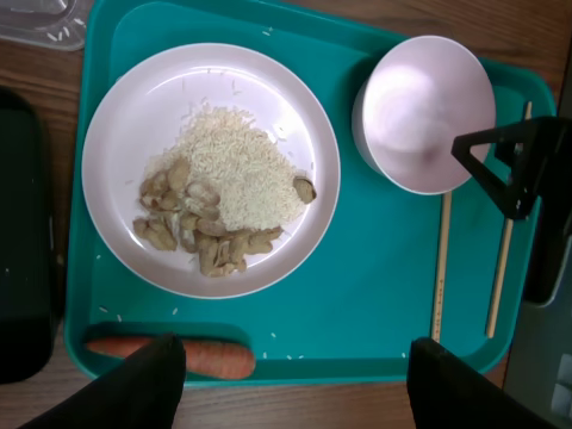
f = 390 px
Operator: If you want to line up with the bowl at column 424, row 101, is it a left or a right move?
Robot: Right.
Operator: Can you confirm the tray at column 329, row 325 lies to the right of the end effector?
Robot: Yes.
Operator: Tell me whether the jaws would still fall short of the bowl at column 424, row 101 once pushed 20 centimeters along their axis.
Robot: Yes.
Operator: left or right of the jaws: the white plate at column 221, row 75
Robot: Left.
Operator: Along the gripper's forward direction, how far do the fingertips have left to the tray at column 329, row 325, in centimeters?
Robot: Approx. 19.9 centimeters.
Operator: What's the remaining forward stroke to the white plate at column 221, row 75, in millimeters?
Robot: Approx. 231 millimeters.
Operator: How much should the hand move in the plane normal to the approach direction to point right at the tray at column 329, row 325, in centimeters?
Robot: 2.9 centimeters to the right, then 17.1 centimeters down.
